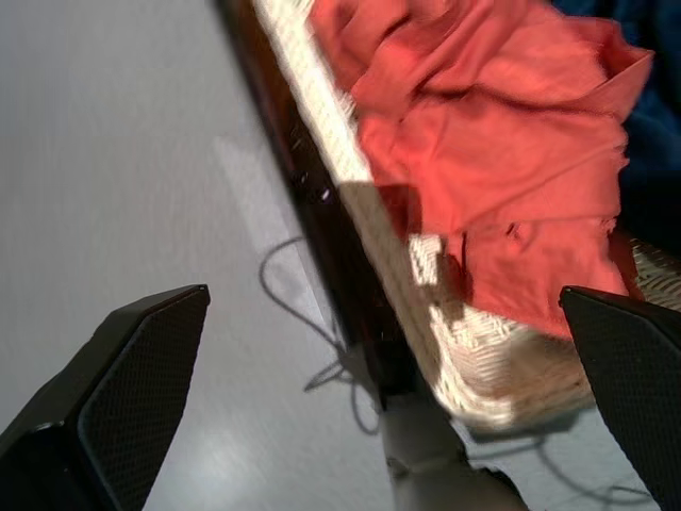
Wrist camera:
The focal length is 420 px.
[INFO] which farther point (631, 366) or point (451, 135): Point (451, 135).
[INFO] which farther point (443, 389) or point (670, 373): Point (443, 389).
[INFO] point (563, 378) z distance from camera: 9 inches.
[INFO] sensor-to-coral garment near (491, 160) distance: 9 inches.
[INFO] point (410, 86) camera depth: 9 inches.
[INFO] viewer distance to point (315, 106): 9 inches.
[INFO] d(the coral garment near (491, 160), point (670, 373)): 7 inches.
